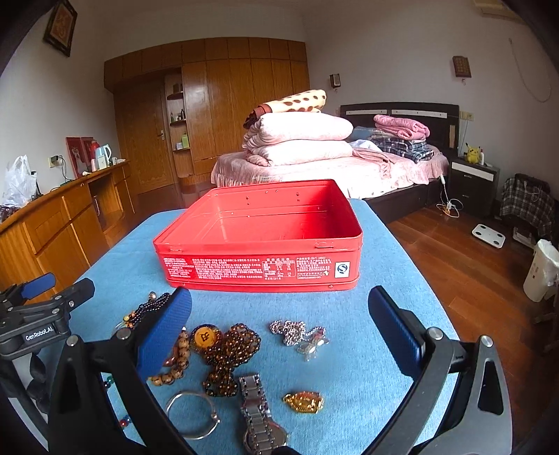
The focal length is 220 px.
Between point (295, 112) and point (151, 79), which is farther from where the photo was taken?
point (151, 79)

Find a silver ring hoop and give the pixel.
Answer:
[191, 414]

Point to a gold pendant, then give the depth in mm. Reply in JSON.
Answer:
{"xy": [304, 401], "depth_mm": 118}

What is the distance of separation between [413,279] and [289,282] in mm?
156

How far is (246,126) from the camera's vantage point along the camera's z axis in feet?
4.544

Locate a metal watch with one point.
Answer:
(259,417)

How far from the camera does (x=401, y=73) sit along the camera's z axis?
1.799 meters

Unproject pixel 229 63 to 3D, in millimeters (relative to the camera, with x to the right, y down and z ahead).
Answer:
(-829, -2742, 2703)

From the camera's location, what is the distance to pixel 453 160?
1.437m

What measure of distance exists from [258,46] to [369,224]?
401.8 centimetres

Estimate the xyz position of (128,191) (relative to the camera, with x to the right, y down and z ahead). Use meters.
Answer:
(-1.653, -0.419, 1.899)

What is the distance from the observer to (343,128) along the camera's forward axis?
128.1cm

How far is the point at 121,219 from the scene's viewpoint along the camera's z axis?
1.391m

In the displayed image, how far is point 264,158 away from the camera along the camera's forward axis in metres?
1.241

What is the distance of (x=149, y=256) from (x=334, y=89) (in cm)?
369.5

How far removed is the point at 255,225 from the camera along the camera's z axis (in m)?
0.405

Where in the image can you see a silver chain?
[293, 330]

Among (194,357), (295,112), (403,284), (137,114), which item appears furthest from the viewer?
(137,114)

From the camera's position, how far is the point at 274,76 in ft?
10.188

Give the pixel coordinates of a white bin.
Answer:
[542, 273]

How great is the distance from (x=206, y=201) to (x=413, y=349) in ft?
1.289

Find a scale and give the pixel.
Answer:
(489,235)

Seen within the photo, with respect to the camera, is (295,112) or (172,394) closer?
(172,394)
